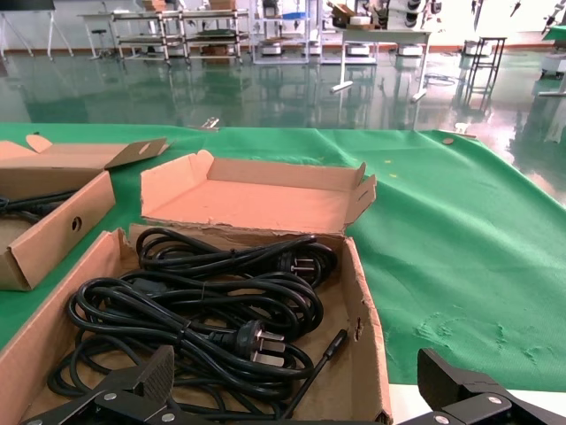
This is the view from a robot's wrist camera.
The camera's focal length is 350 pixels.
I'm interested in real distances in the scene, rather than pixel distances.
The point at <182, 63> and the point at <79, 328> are 15.9 ft apart.
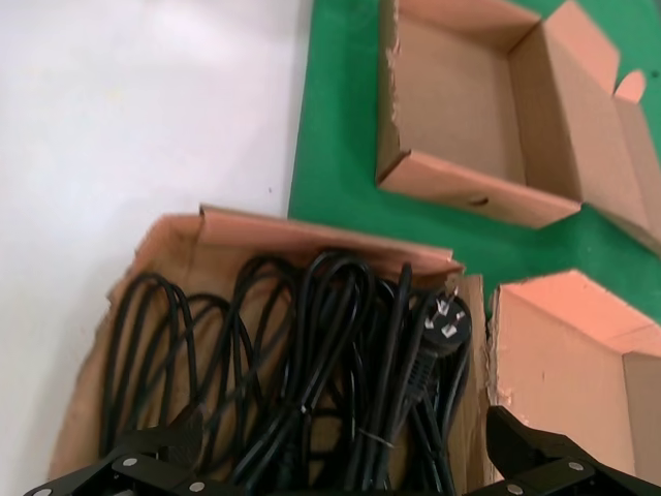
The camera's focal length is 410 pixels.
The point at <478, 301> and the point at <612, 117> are 1.2 ft apart.
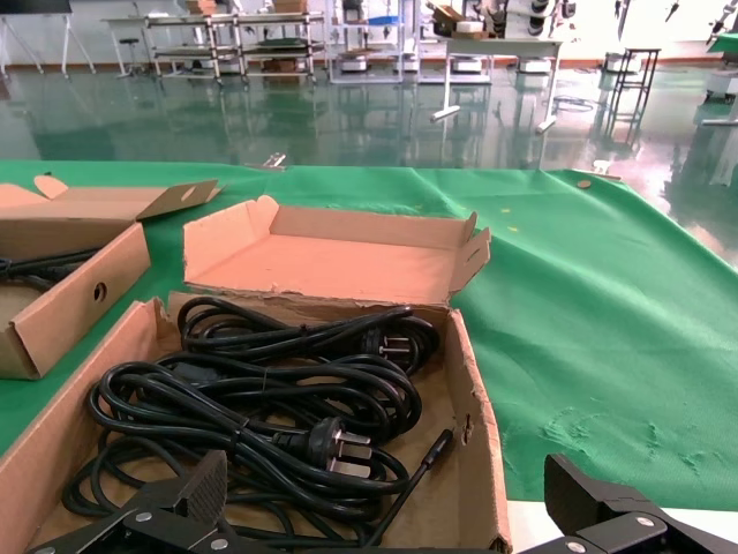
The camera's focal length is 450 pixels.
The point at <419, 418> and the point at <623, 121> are 12.2 ft apart.
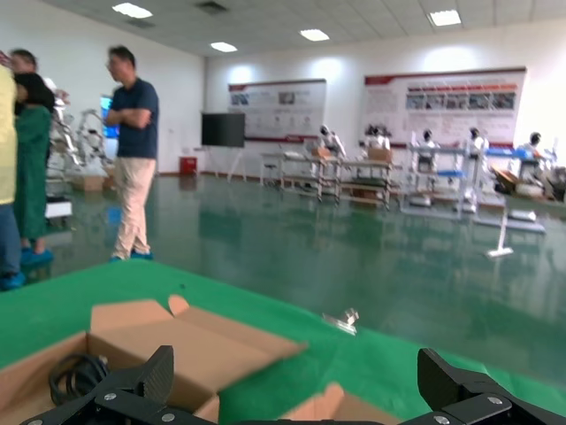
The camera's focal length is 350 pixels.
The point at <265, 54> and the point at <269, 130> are 4.6 ft apart.
